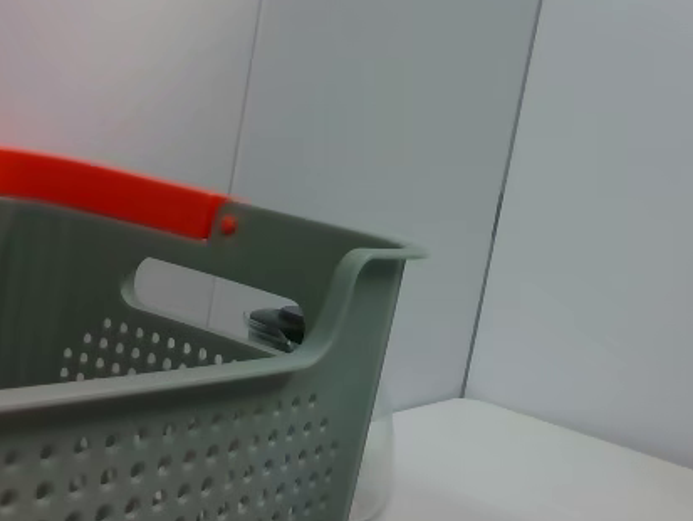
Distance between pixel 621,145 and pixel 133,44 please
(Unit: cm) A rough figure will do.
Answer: About 52 centimetres, straight-line.
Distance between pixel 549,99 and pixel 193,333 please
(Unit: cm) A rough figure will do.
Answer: About 60 centimetres, straight-line.
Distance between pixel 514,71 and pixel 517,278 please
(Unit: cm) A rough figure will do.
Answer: About 20 centimetres, straight-line.
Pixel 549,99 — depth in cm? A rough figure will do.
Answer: I'd estimate 99 centimetres.
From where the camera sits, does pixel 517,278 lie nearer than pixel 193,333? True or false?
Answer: False.
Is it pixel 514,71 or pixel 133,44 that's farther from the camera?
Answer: I think pixel 514,71.
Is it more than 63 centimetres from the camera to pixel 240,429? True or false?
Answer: False.
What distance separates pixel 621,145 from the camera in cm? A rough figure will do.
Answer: Roughly 95 centimetres from the viewpoint.
